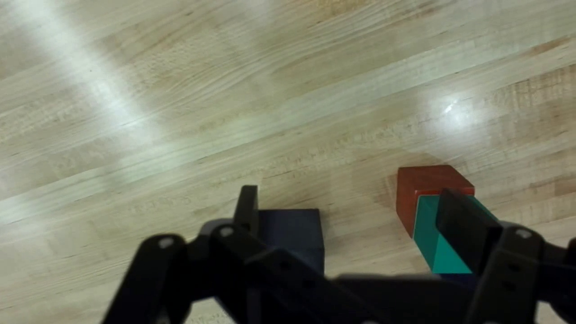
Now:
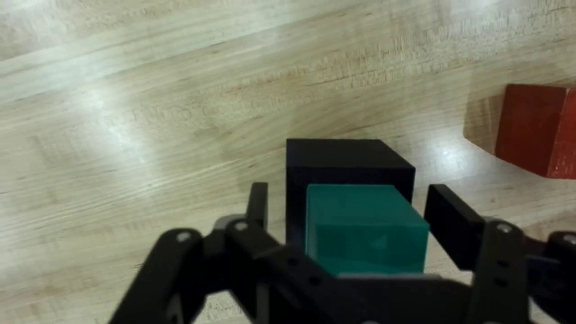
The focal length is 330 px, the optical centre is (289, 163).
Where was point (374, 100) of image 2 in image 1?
[310, 183]
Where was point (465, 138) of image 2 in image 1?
[374, 202]
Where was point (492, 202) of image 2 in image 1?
[400, 239]
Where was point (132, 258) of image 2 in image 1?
hidden
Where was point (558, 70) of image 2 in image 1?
[432, 157]
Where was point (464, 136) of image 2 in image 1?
[373, 201]
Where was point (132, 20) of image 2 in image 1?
[145, 148]
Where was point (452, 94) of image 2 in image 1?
[362, 176]
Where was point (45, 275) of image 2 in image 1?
[107, 303]
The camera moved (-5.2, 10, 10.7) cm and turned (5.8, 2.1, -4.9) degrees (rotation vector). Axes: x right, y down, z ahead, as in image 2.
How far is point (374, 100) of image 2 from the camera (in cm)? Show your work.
Same point in image 1: (310, 183)
Lens distortion: small
With the camera's turn undone = (310, 183) rotated by (-5.8, -2.1, 4.9) degrees = (295, 218)
Parallax in y = 218 − 100 = 118 px
Pixels from centre = 218 − 163 = 55 px
Depth = (focal length × move down − pixels from centre × move ahead) ÷ parallax = (330 × 10 − 55 × 10.7) ÷ 118 = (3300 − 588.5) ÷ 118 = 2711.5 ÷ 118 = 23.0 cm
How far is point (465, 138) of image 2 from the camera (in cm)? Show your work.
Same point in image 1: (374, 202)
Lens distortion: small
With the camera's turn undone = (374, 202) rotated by (-5.8, -2.1, 4.9) degrees = (358, 243)
Parallax in x = 358 − 465 = -107 px
Pixels from centre = 358 − 289 = 69 px
Depth = (focal length × move right − pixels from centre × move ahead) ÷ parallax = (330 × (-5.2) − 69 × 10.7) ÷ (-107) = (-1716 − 738.3) ÷ (-107) = -2454.3 ÷ (-107) = 22.9 cm
